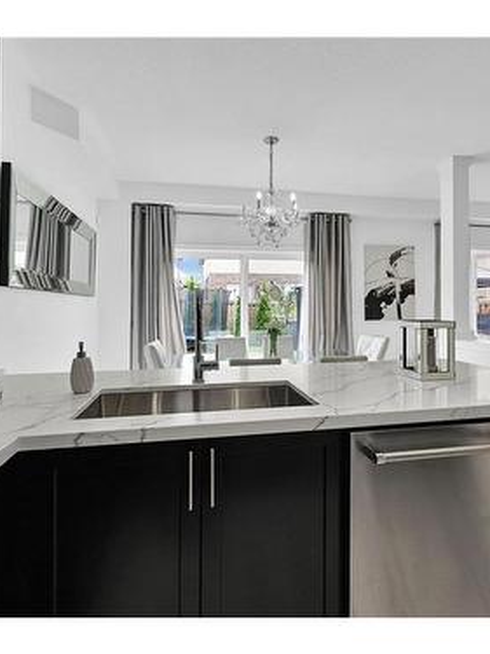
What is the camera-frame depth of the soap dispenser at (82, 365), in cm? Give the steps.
Edge pixels: (82, 341), (82, 395)
Actual size parallel to the image plane ~ 18.8 cm
Size in the image = 395 - 341 = 54 px
Focal length ~ 470 px
Distance from the camera = focal length * actual size / size in the image = 470 * 18.8 / 54 = 163.6 cm
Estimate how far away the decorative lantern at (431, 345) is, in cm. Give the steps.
Edge pixels: (427, 318), (427, 379)
Actual size parallel to the image plane ~ 24.8 cm
Size in the image = 379 - 318 = 61 px
Distance from the camera = focal length * actual size / size in the image = 470 * 24.8 / 61 = 191.1 cm
